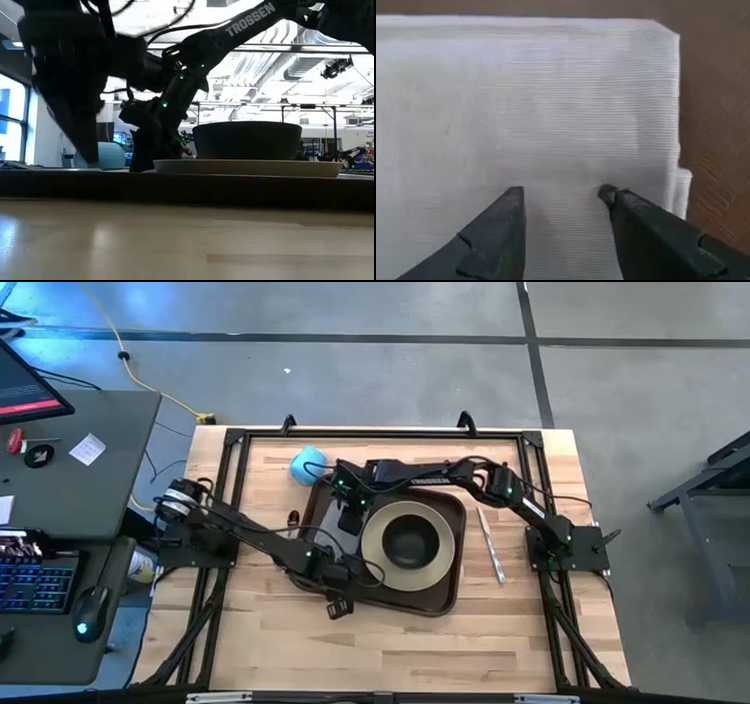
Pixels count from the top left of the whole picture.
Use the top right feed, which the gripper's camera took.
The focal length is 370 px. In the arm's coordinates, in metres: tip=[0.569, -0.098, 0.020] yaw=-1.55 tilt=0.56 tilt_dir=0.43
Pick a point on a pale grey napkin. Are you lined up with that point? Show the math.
Pale grey napkin: pixel (395, 115)
Going straight down, the gripper lands at: (577, 201)
Error right in the image ≈ -0.060 m
Error up in the image ≈ 0.028 m
Image right, in the arm's axes = (cos(yaw), sin(yaw)) = (cos(-1.55), sin(-1.55)) = (0.021, -1.000)
Image up, in the arm's axes = (-sin(yaw), cos(yaw)) = (1.000, 0.021)
Move = error right × image right + error up × image up = -0.060 × (0.021, -1.000) + 0.028 × (1.000, 0.021) = (0.027, 0.061) m
Goal = tip + move = (0.569, -0.098) + (0.027, 0.061) = (0.596, -0.037) m
Distance to move = √(0.027² + 0.061²) = 0.067 m
Lined up (within 0.02 m)? 0.067 ≥ 0.02, so no
